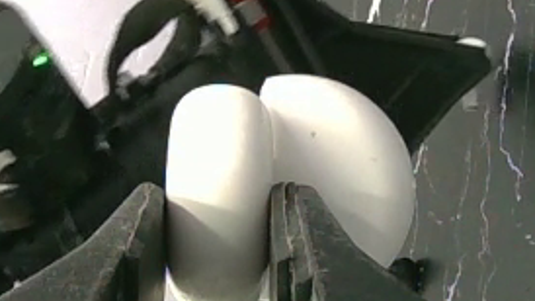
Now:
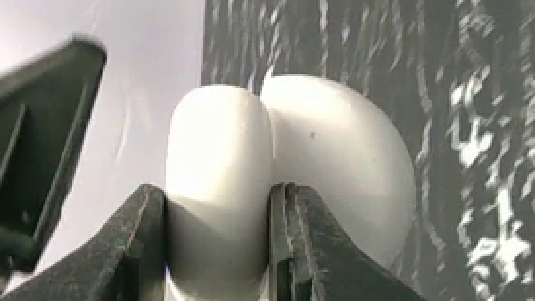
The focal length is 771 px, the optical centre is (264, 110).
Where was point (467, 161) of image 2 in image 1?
out of view
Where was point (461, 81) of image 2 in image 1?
out of view
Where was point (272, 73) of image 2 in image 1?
out of view
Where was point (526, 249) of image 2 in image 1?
out of view
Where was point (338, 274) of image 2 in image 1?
on the gripper
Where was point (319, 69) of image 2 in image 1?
out of view
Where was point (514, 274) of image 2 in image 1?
out of view
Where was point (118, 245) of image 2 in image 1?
on the gripper
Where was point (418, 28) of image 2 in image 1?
out of view
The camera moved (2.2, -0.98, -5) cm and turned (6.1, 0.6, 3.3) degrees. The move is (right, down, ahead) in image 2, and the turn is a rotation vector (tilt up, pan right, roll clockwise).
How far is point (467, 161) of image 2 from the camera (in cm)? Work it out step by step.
Same point in image 1: out of view, so can't triangulate
Depth ≈ 35.7 cm
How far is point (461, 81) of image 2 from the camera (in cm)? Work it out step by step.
Same point in image 1: out of view, so can't triangulate
Depth ≈ 36.5 cm
